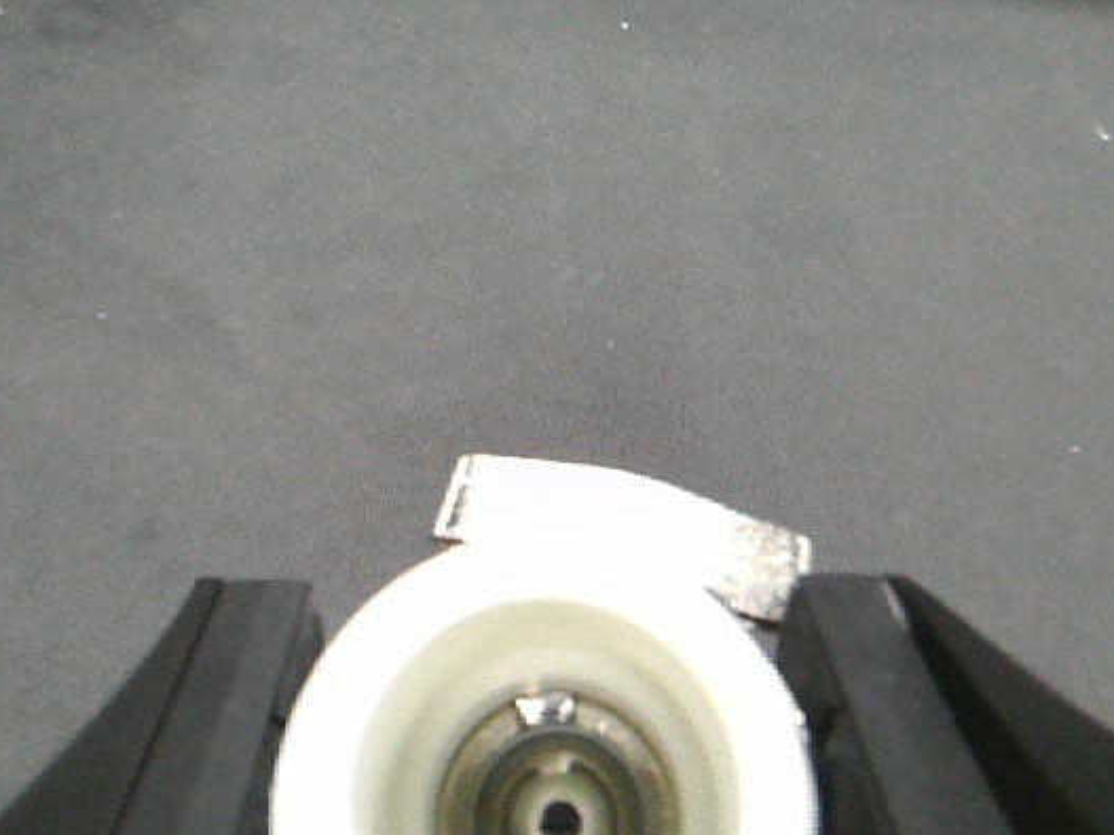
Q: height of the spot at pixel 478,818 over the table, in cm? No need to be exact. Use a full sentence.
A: Relative to the table, the height of the spot at pixel 478,818 is 33 centimetres.
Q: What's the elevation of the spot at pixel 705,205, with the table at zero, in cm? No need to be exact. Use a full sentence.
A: Relative to the table, the height of the spot at pixel 705,205 is 0 centimetres.
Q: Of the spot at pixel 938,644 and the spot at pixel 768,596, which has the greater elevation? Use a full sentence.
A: The one that's higher is the spot at pixel 938,644.
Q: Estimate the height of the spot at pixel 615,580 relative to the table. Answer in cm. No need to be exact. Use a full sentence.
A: The spot at pixel 615,580 is 34 centimetres above the table.
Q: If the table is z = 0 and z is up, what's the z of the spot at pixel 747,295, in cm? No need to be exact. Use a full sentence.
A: Measured up from the table, the spot at pixel 747,295 is at 0 centimetres.
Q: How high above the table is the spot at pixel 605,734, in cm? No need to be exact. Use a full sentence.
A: Measured up from the table, the spot at pixel 605,734 is at 33 centimetres.
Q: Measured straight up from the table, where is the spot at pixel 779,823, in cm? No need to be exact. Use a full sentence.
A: Measured up from the table, the spot at pixel 779,823 is at 34 centimetres.
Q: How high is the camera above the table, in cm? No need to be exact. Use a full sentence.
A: The lens's height over the table is 44 centimetres.
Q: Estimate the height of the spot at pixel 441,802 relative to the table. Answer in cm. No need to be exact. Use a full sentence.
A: Measured up from the table, the spot at pixel 441,802 is at 33 centimetres.
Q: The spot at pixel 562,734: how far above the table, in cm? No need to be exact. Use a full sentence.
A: The spot at pixel 562,734 is 33 centimetres above the table.
